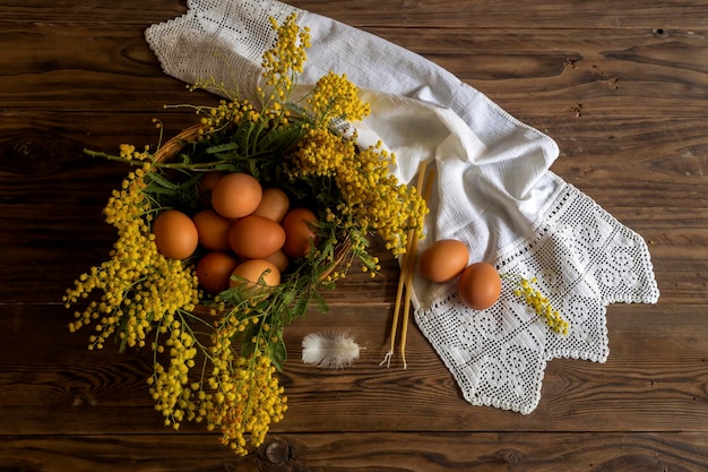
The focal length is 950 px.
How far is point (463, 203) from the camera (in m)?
1.102
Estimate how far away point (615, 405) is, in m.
1.090
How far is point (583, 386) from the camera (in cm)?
109.1
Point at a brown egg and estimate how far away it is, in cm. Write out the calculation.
Pixel: (256, 237)
Opposite edges: (229, 238), (284, 236)
Apparent span = sqrt((284 - 229)^2 + (238 - 236)^2) = 55 px
Physical span: about 5.5 cm
Depth = focal length * physical span / apparent span = 950 * 5.5 / 55 = 95.0 cm
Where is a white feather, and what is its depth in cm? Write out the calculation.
Pixel: (329, 350)
Opposite edges: (302, 348), (357, 351)
Apparent span = sqrt((357 - 302)^2 + (351 - 348)^2) = 55 px
Physical span: about 6.3 cm
Depth = focal length * physical span / apparent span = 950 * 6.3 / 55 = 108.8 cm
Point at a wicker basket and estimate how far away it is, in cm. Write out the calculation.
Pixel: (191, 136)
Opposite edges: (164, 143), (329, 274)
Apparent span = sqrt((329 - 164)^2 + (274 - 143)^2) = 211 px
Physical span: about 21.5 cm
Depth = focal length * physical span / apparent span = 950 * 21.5 / 211 = 96.8 cm
